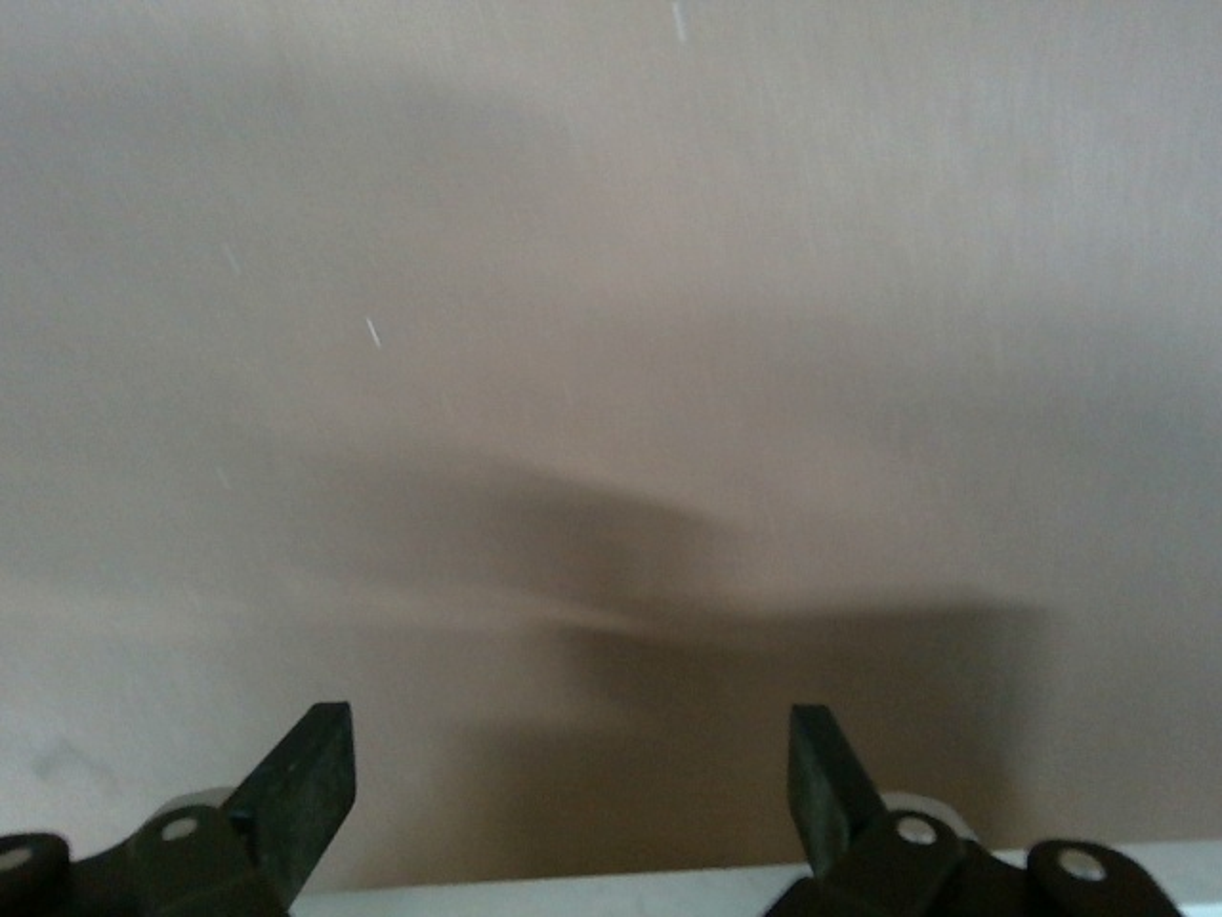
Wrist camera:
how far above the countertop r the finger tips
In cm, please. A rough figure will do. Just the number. 5
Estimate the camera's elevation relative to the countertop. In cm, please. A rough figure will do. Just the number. 17
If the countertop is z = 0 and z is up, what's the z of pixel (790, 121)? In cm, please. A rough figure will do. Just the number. 0
